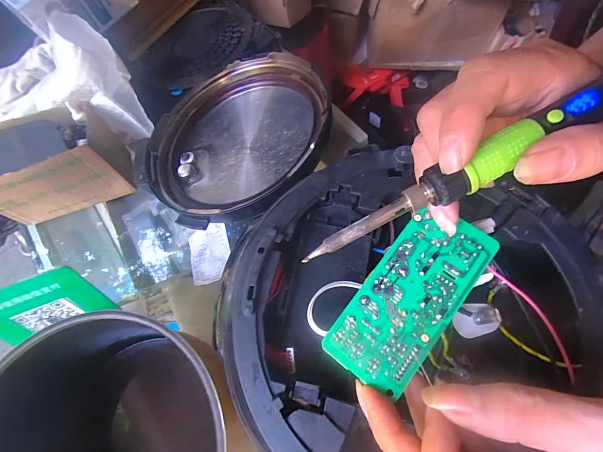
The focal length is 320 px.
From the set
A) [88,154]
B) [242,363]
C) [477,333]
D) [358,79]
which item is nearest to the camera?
[242,363]

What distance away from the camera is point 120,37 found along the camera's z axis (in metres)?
0.494

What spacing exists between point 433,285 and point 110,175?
462mm

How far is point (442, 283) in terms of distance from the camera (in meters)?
0.184

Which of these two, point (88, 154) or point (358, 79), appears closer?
point (88, 154)

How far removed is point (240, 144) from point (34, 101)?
33.2 centimetres

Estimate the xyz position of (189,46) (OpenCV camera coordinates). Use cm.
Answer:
(-18.4, -29.3, 52.5)

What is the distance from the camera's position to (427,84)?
1.123 metres

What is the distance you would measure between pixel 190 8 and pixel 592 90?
61.3cm

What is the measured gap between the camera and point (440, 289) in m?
0.184

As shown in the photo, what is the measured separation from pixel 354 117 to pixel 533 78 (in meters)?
1.222

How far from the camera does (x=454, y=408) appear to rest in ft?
0.450

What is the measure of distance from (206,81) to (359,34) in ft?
2.288

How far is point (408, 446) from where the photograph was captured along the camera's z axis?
14.8 centimetres

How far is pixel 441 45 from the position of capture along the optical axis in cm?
96.2

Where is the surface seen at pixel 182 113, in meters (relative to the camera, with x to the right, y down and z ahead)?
(-0.187, -0.175, 0.500)

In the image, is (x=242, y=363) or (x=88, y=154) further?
(x=88, y=154)

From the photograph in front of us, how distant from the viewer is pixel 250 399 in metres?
0.191

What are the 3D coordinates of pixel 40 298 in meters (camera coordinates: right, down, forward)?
(-0.258, 0.072, 0.317)

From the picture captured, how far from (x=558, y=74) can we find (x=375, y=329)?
15.6 cm

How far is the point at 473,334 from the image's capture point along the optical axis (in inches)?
8.97

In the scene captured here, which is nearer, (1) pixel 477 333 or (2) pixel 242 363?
(2) pixel 242 363

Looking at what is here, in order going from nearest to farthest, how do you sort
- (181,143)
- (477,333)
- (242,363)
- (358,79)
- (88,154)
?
1. (242,363)
2. (477,333)
3. (88,154)
4. (181,143)
5. (358,79)
